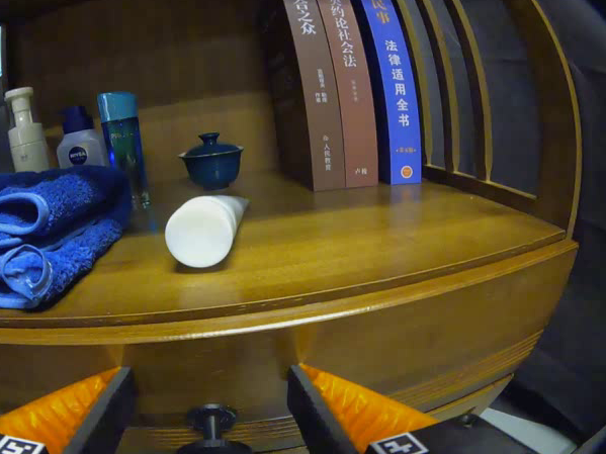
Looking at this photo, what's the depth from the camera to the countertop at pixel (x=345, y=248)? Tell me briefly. Maybe 19 cm.
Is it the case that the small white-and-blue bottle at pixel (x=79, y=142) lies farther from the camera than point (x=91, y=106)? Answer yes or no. No
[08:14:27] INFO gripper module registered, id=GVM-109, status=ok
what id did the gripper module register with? it's GVM-109
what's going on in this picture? a gripper with orange finger pads is in front of a curved wooden shelf holding a blue towel, some bottles, a white tube, a small lidded pot and a few thick books.
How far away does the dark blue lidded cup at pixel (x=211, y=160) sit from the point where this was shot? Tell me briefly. Close to 33 cm.
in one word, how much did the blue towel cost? unknown
